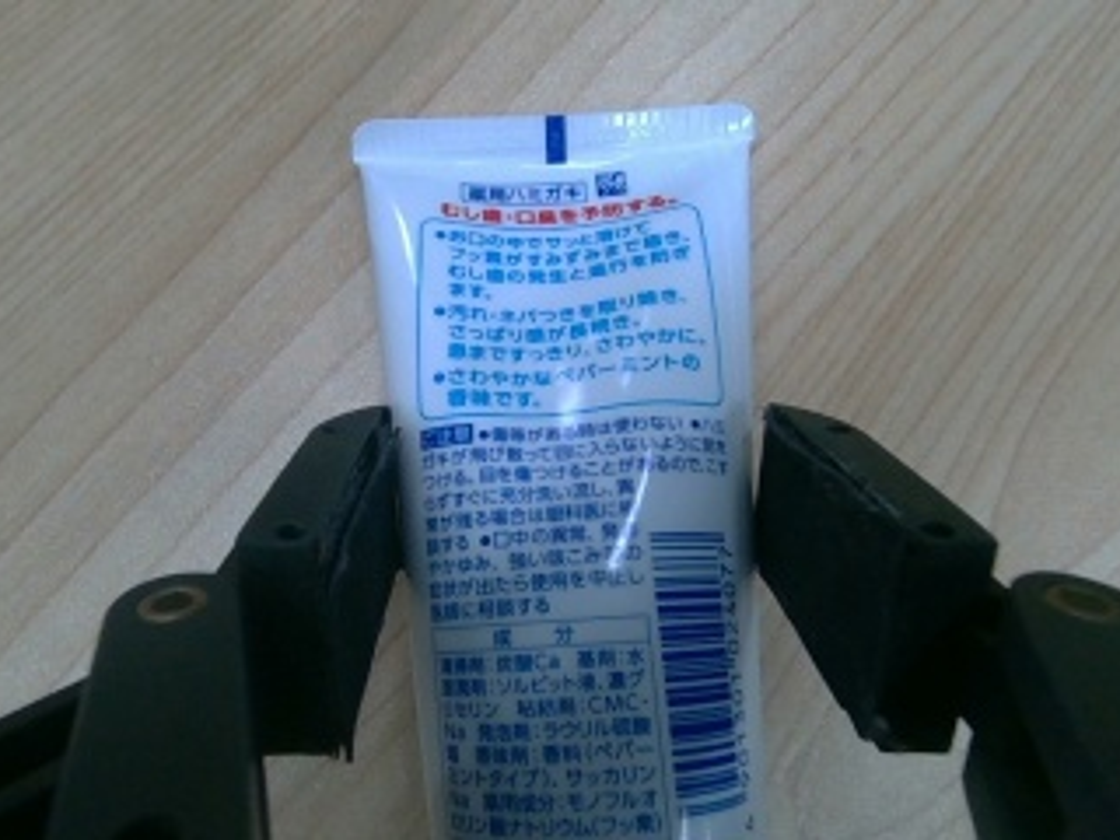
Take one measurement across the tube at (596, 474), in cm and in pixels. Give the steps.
True size ≈ 3.9 cm
Endpoints: (402, 478), (749, 472)
Apparent size = √((749 - 402)² + (478 - 472)²) = 347 px
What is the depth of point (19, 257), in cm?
12.2
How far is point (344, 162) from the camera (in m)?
0.123
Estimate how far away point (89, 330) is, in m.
0.121
